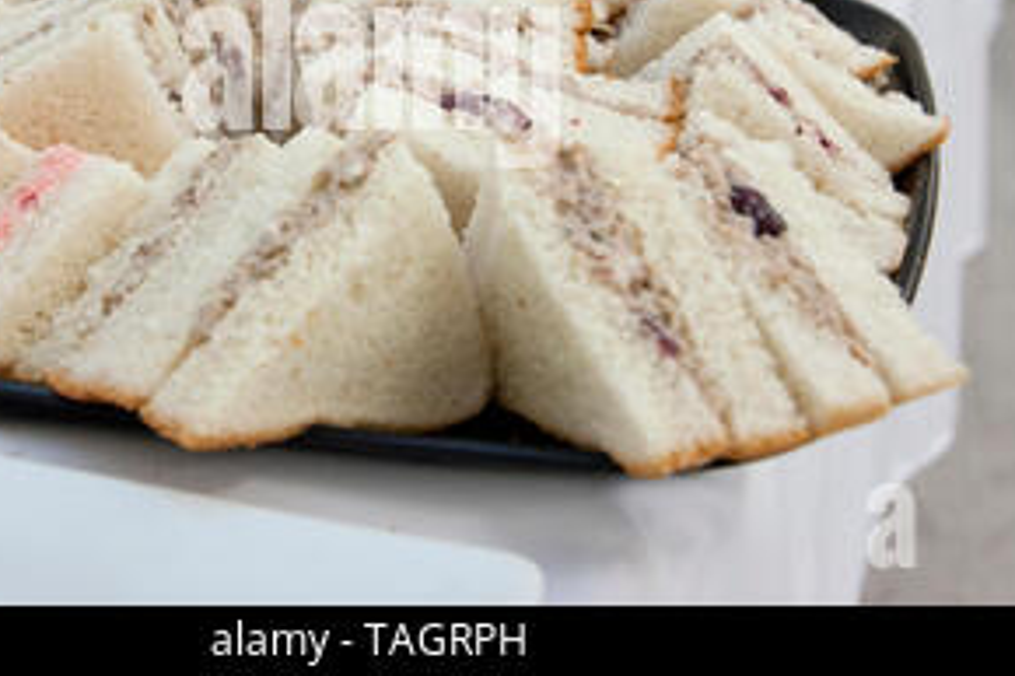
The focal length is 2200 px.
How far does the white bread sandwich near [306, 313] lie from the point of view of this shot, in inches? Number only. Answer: 19.9
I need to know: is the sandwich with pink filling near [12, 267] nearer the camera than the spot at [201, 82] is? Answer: Yes.
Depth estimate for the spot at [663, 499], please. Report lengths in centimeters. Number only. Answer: 49.3
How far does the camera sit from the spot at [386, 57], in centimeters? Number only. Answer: 60.1
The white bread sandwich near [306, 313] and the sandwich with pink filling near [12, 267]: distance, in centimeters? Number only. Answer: 8.0
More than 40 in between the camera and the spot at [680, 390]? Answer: No.
